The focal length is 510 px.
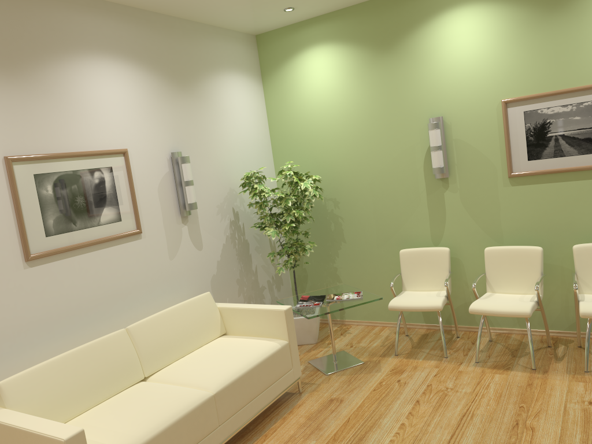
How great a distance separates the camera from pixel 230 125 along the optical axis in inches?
209

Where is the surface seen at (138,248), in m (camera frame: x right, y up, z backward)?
(-1.29, -0.22, -4.20)

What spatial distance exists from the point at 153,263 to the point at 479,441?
2799 mm

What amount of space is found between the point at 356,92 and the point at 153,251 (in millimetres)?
2590

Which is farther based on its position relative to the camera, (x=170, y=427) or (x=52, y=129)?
(x=52, y=129)

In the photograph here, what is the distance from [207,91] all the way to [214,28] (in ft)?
2.28

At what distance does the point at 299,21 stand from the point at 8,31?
2.95 metres

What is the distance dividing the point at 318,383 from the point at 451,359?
3.86ft

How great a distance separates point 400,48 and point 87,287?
3.54m

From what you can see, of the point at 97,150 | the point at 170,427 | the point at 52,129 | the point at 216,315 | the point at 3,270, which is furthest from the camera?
the point at 216,315

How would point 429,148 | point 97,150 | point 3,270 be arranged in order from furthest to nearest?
1. point 429,148
2. point 97,150
3. point 3,270

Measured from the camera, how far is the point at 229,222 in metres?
5.20

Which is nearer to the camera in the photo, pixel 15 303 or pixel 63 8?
pixel 15 303

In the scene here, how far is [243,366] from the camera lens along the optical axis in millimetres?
3653

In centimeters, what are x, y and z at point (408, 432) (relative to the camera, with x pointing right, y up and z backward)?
(75, -141, -343)

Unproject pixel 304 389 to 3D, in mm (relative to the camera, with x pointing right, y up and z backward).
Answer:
(70, -1404, -4287)

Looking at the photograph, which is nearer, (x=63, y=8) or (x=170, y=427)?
(x=170, y=427)

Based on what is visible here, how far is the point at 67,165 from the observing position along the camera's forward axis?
3691 millimetres

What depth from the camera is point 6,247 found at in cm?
330

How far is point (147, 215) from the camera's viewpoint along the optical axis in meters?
4.30

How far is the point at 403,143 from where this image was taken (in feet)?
16.8

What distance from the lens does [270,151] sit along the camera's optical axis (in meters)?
5.90

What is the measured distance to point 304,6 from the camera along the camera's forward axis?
4951 millimetres
